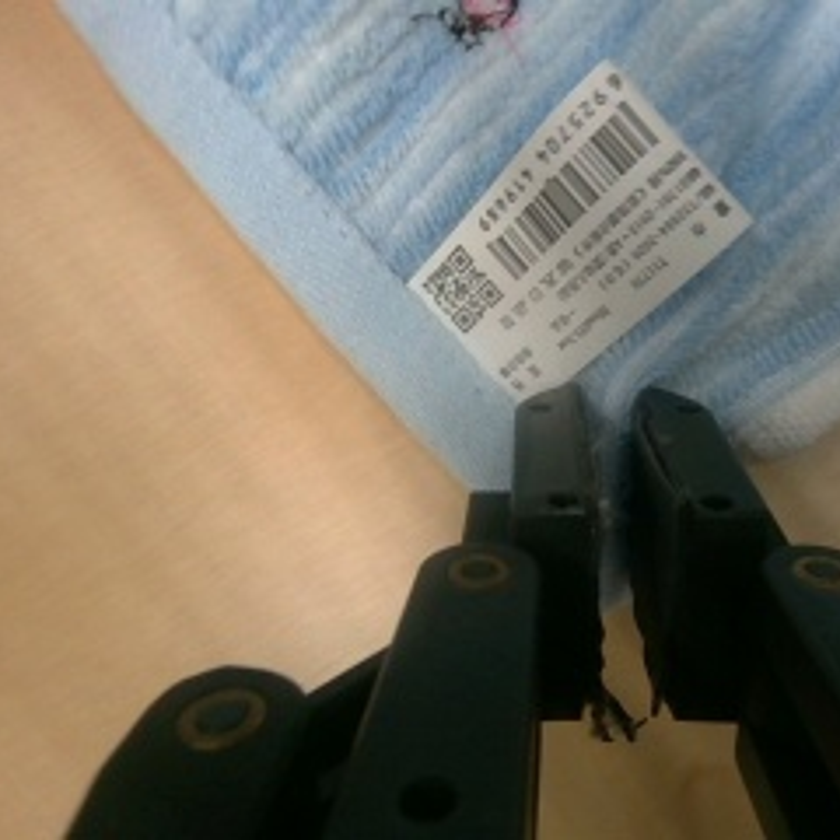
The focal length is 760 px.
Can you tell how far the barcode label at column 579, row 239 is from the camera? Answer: 3.9 in
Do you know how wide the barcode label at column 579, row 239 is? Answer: 1.0 in
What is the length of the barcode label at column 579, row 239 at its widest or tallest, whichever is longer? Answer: 1.5 in
